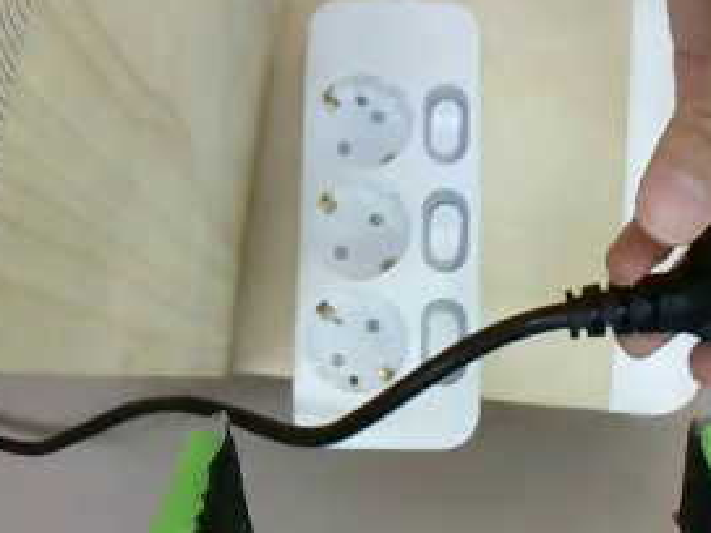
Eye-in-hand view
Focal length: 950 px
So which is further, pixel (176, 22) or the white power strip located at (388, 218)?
The white power strip located at (388, 218).
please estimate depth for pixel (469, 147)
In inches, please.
Roughly 14.1 in.
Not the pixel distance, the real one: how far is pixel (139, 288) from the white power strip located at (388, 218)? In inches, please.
Roughly 5.9 in.
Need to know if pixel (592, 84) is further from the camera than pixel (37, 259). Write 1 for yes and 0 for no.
1
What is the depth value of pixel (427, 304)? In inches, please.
Roughly 13.7 in.
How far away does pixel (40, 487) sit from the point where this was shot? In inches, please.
Roughly 16.9 in.
